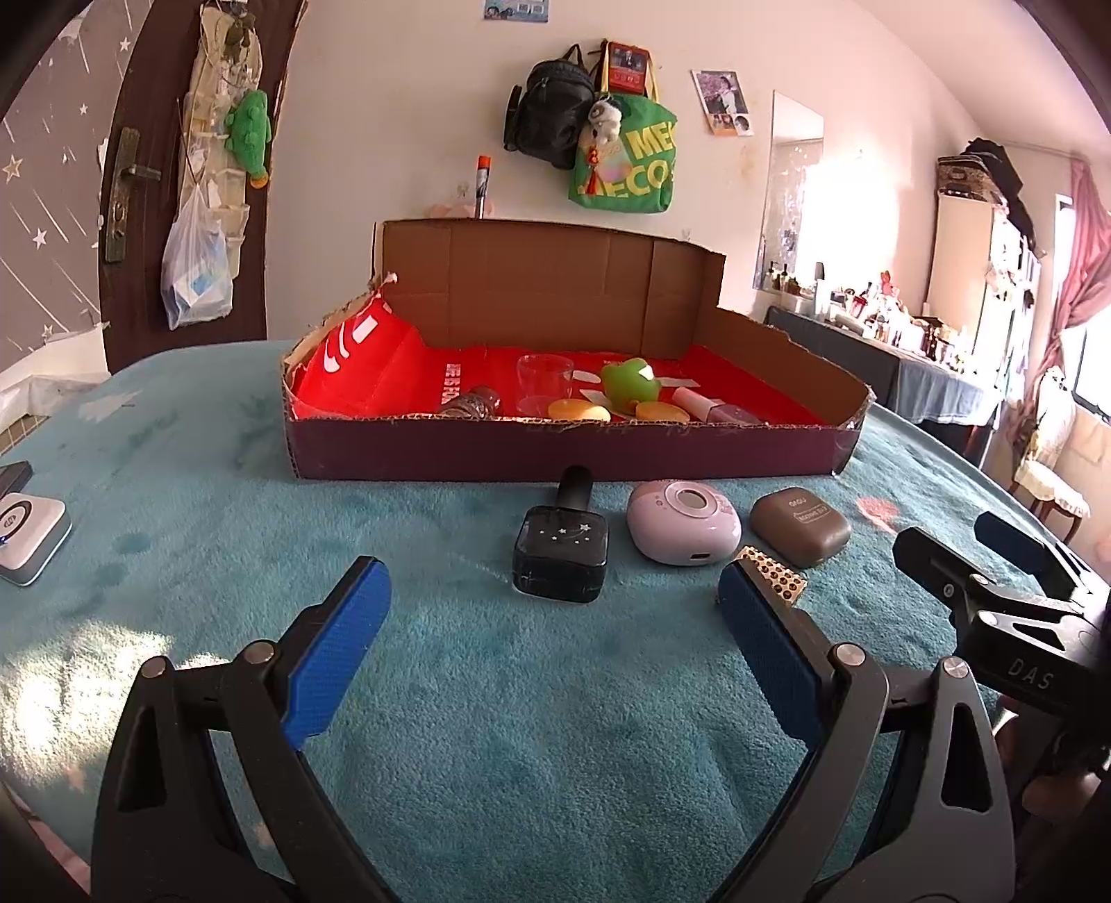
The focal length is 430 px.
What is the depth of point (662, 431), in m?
0.21
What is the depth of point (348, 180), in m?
1.04
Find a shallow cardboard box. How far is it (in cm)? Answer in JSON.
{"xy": [570, 456], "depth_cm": 21.1}
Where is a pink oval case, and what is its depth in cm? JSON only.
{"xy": [685, 522], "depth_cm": 16.9}
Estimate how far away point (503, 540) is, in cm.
17.9
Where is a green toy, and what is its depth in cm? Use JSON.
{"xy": [629, 380], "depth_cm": 30.2}
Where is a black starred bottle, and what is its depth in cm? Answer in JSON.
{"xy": [561, 556], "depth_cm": 14.8}
